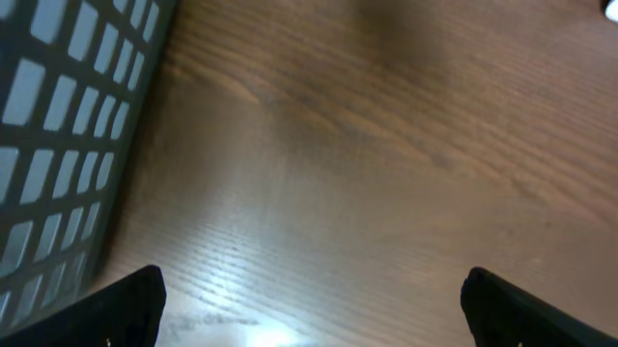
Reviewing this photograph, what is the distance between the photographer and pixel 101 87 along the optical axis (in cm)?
17.8

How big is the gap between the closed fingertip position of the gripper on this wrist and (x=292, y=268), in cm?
18.8

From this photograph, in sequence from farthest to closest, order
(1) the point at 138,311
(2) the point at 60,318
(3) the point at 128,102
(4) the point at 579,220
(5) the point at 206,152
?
1. (4) the point at 579,220
2. (5) the point at 206,152
3. (3) the point at 128,102
4. (1) the point at 138,311
5. (2) the point at 60,318

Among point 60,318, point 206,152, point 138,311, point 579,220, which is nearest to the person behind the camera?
point 60,318

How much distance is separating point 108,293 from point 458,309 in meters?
0.296

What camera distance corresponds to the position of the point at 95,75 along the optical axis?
0.549 feet

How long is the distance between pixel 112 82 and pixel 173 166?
0.095m

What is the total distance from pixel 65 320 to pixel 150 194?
0.224m

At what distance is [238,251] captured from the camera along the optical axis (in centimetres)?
27.3

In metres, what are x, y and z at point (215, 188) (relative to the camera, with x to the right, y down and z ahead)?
(-0.083, 0.012, 0.272)

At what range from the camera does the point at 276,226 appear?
10.84 inches

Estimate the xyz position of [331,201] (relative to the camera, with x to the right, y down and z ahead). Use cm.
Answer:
(1.8, 2.4, 27.8)

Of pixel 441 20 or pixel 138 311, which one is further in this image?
pixel 441 20

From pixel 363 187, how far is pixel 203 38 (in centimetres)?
19.1

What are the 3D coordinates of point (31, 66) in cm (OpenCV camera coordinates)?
(-11.1, -4.3, 12.3)

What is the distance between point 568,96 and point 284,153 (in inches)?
10.64

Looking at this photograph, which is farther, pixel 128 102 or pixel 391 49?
pixel 391 49

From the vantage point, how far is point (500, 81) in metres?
0.286

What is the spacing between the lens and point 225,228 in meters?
0.273

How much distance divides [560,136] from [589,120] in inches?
1.27

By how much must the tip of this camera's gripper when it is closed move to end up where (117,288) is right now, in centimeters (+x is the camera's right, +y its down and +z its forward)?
(-4.8, -0.5, -1.8)

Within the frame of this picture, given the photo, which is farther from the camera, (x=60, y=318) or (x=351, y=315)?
(x=351, y=315)

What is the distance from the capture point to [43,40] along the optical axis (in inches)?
4.93

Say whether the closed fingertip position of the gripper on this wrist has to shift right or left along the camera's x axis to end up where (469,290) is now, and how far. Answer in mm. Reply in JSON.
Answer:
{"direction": "right", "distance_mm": 48}

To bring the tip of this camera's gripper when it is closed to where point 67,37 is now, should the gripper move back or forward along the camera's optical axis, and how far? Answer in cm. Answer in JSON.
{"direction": "forward", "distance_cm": 4.2}

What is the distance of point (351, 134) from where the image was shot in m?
0.278

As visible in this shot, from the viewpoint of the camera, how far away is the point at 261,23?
0.273 m
